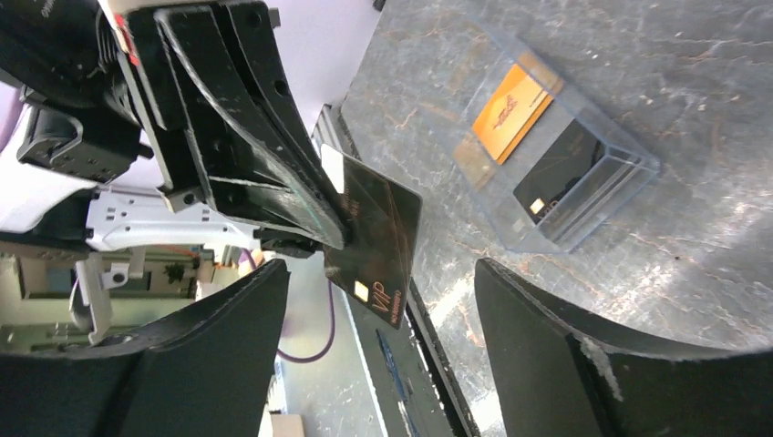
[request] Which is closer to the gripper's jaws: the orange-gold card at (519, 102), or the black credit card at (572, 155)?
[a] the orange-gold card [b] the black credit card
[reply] b
